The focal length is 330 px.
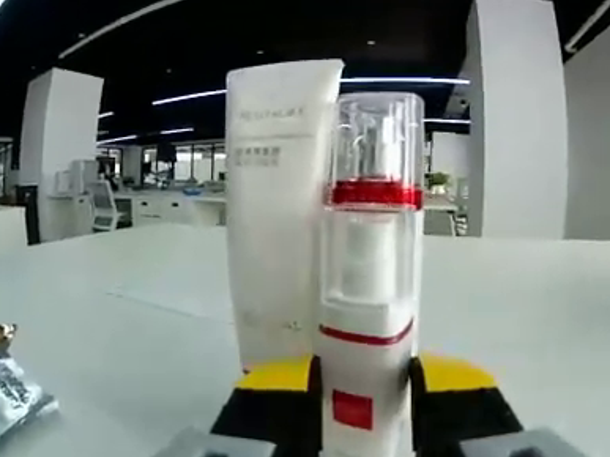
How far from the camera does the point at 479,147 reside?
230.0cm

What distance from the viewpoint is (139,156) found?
4.756m

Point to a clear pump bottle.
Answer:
(368, 297)

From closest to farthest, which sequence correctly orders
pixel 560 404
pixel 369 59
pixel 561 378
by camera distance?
pixel 560 404 → pixel 561 378 → pixel 369 59

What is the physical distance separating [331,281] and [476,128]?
9.151ft

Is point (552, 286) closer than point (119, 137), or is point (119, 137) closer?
point (552, 286)

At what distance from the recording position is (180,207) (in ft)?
8.756

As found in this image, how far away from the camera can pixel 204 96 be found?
459.1 centimetres

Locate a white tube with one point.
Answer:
(278, 205)

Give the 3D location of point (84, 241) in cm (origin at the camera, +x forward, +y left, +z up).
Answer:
(68.1, 54.5, -3.7)

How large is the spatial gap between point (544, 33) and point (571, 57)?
924 millimetres

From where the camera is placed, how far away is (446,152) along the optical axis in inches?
167.61

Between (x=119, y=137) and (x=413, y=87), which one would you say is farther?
(x=119, y=137)

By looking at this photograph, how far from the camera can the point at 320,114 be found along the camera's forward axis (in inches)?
5.49

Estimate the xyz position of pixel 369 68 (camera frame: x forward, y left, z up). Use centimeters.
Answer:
(405.0, -80.9, 216.4)

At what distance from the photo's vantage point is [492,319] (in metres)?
0.282

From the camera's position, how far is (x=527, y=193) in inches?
84.44

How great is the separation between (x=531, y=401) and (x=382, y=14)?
3491 mm

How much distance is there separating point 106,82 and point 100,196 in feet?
8.699
